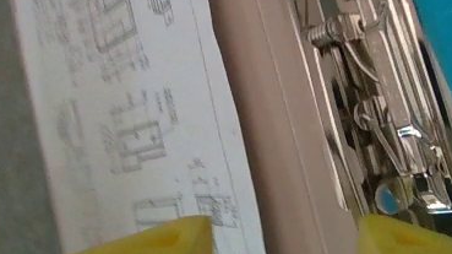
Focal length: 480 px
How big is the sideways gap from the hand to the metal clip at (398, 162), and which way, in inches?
1.2 to the right
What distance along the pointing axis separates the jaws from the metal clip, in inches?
1.3
